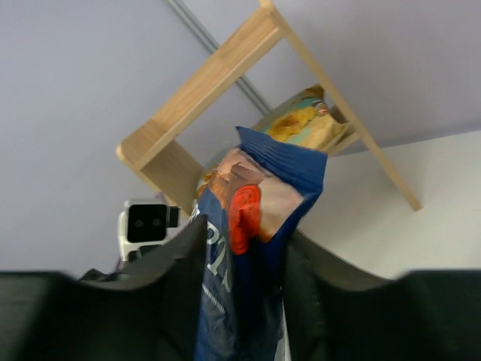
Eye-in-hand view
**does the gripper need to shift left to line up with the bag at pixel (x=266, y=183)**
no

